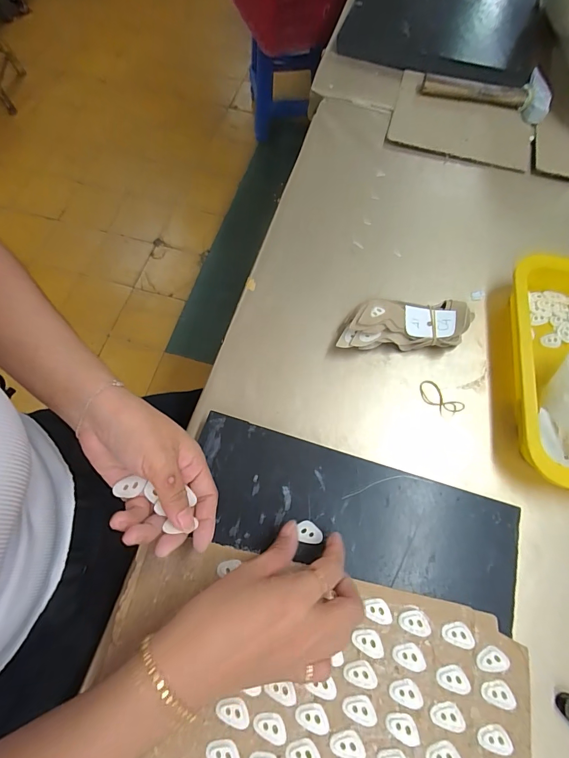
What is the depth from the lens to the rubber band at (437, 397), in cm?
39.7
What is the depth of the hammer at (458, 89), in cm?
57.2
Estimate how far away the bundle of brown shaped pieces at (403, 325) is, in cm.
41.1
